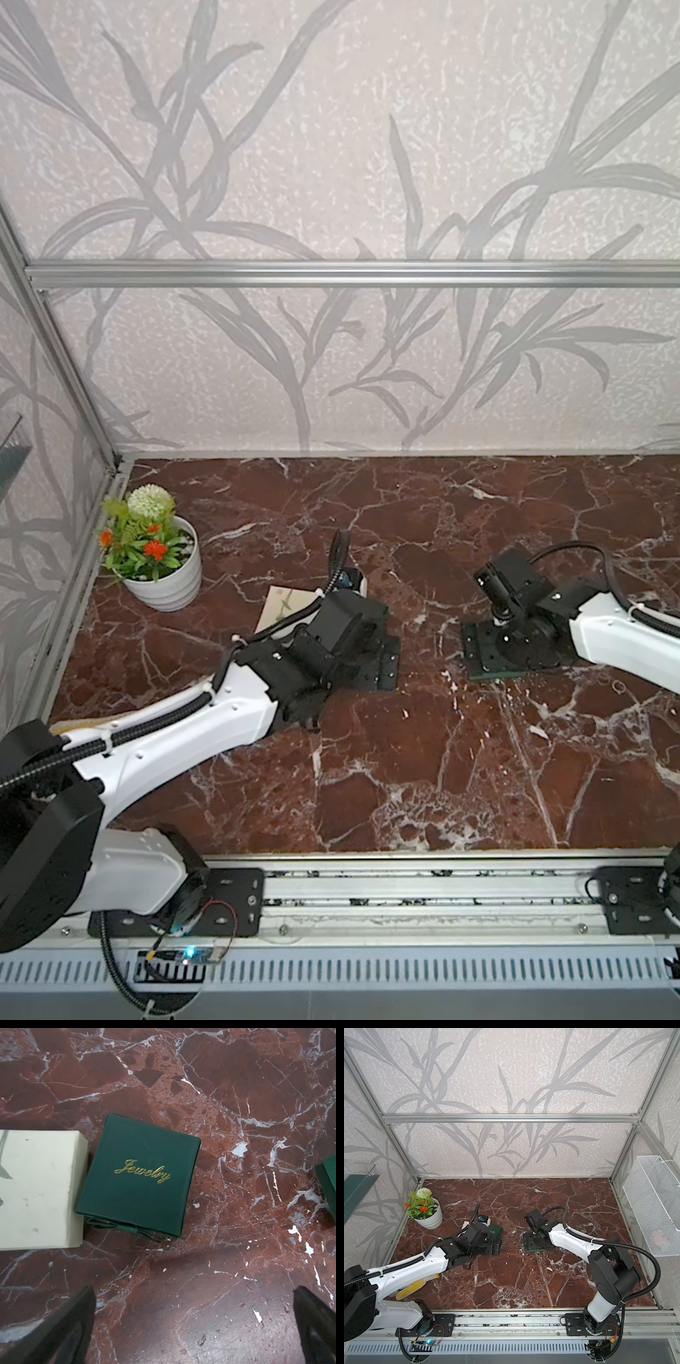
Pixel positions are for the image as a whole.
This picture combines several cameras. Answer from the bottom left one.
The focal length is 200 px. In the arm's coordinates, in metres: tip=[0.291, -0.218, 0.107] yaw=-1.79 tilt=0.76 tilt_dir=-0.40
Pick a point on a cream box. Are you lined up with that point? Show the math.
Cream box: at (4, 1189)
Where the gripper would land if lowered vertically: (178, 1272)
Error right in the picture ~ -0.133 m
Error up in the picture ~ 0.060 m
Picture right, in the arm's axes = (cos(yaw), sin(yaw)) = (cos(-1.79), sin(-1.79)) = (-0.217, -0.976)
Picture up, in the arm's axes = (-sin(yaw), cos(yaw)) = (0.976, -0.217)
Move = error right * picture right + error up * picture up = -0.133 * (-0.217, -0.976) + 0.060 * (0.976, -0.217) = (0.087, 0.117) m
New position = tip + move = (0.291, -0.218) + (0.087, 0.117) = (0.378, -0.101) m
Distance to move = sqrt(0.087**2 + 0.117**2) = 0.146 m
Lined up (within 0.02 m)? 0.146 >= 0.02, so no
